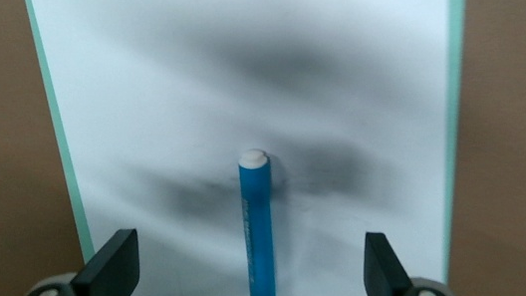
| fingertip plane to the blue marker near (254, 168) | 4.3 cm |
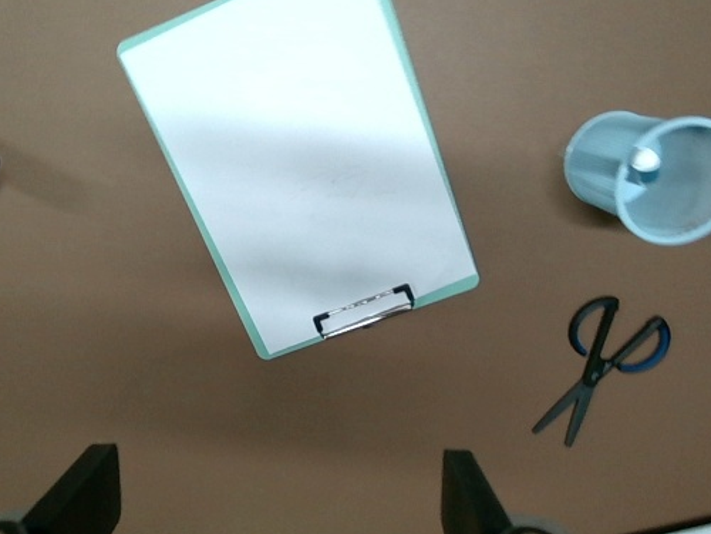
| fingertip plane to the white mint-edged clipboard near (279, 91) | 31.7 cm |
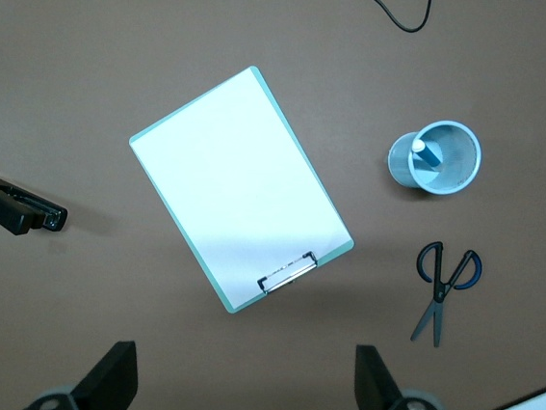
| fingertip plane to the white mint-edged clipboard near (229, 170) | 40.8 cm |
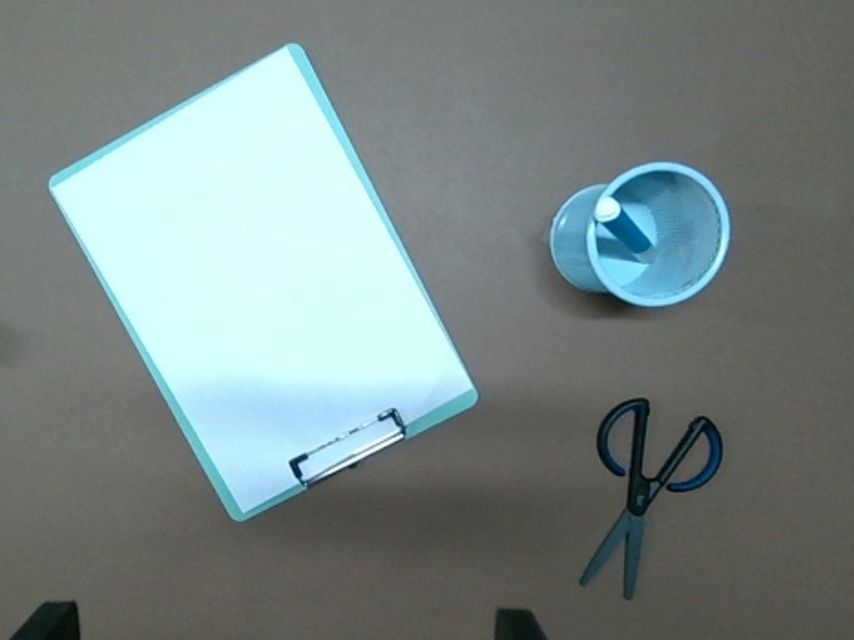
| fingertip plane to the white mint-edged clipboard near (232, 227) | 39.7 cm |
